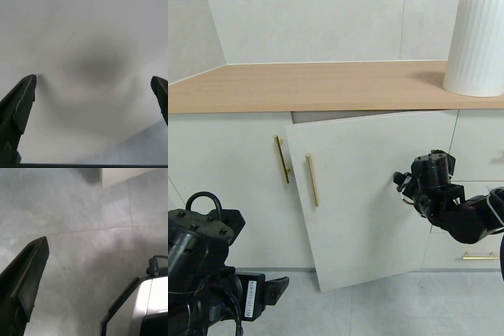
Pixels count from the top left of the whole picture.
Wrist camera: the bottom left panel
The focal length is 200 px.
**How far from the camera would you say the floor seen at (72, 267) is (m)? Leave out the unit.**
0.724

**Checking: how far is the spot at (141, 190) from the floor seen at (72, 267) (m)? Leave out the unit.**
0.378

**Give me the range from the camera to the spot at (111, 287). Report lengths in m. Leave out the unit.**
0.712

**Which is farther away in this picture, the spot at (135, 294) or the spot at (46, 176)?**
spot at (46, 176)

**Could you tell me how far apart the spot at (135, 294) and the spot at (11, 199) really are (m)? Leave out the unit.**
0.554

**I need the actual distance from the spot at (67, 219) to the spot at (20, 215), not the on-screen one. Report lengths in m. Leave out the unit.**
0.171

